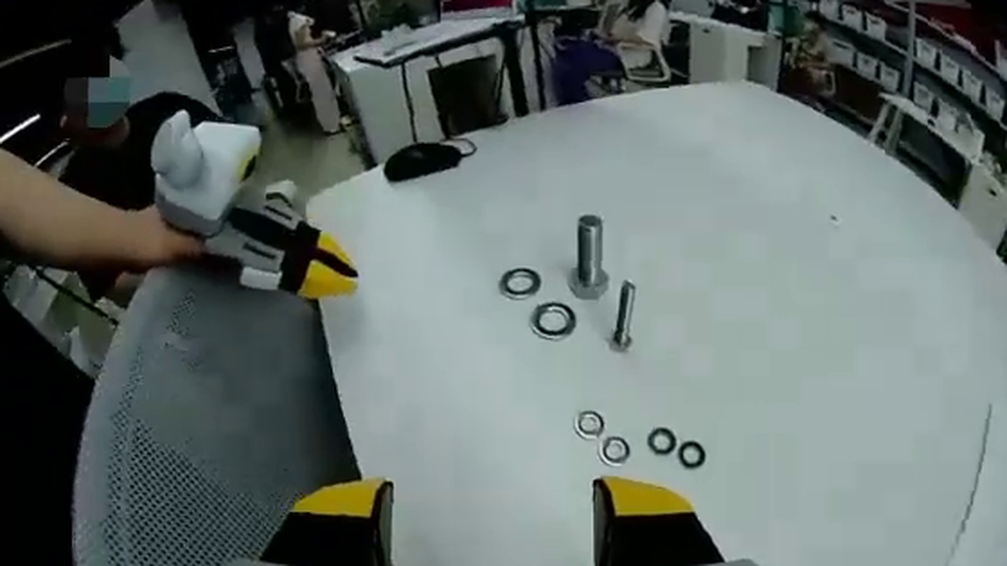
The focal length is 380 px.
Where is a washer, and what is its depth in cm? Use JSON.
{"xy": [543, 309], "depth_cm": 30.1}
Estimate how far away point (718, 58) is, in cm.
219.2
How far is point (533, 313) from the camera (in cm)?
30.1
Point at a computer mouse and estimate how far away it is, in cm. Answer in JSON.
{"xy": [427, 157], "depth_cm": 49.7}
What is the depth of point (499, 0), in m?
0.50
